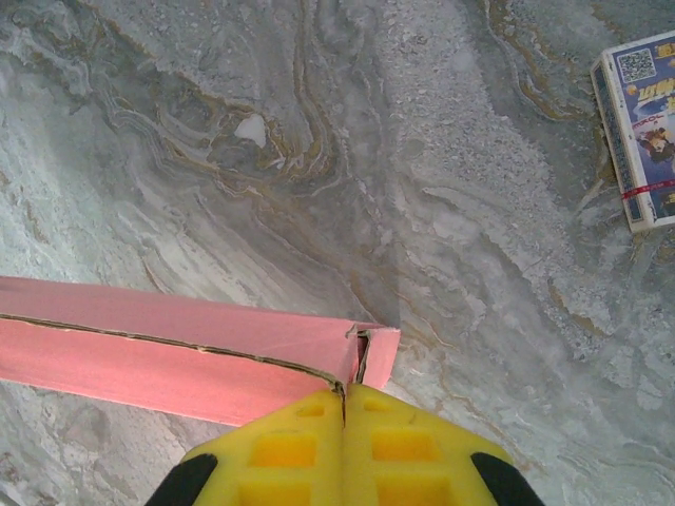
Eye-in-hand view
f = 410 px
Operator: Need to know the nearer one: the point at <38, 117> or the small printed box @ <640, 128>.
Robot: small printed box @ <640, 128>
Operator: In this picture, how far from the camera is the point at <338, 174> in centimetres? Round it. Just the number.
Robot: 24
Operator: How much distance separates the camera from the point at <385, 174> in centimetres? Round it. Just the number.
Robot: 23
Operator: What's the distance to the point at <252, 448> from the camera position in centimetres? Round it. Just the number.
Robot: 7
Operator: What distance is the point at <239, 281> from the camera at in centimetres? Round it. Just the number.
Robot: 25
